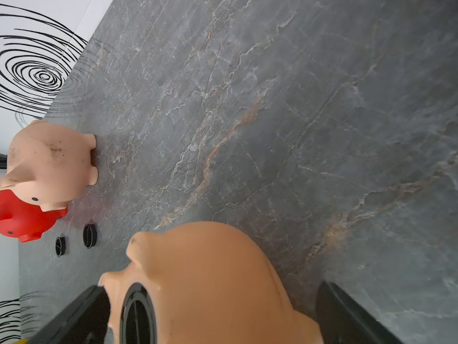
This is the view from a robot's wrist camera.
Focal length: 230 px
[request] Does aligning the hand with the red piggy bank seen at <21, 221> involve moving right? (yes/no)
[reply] No
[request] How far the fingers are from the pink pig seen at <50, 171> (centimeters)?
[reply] 30.1 centimeters
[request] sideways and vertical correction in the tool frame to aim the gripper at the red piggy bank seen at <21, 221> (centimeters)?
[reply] Left by 32.0 centimeters, down by 15.9 centimeters
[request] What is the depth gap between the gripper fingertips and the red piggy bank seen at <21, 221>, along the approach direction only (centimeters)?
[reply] 23.4 centimeters
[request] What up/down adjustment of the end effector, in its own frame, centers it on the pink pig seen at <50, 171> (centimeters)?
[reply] Down by 5.4 centimeters
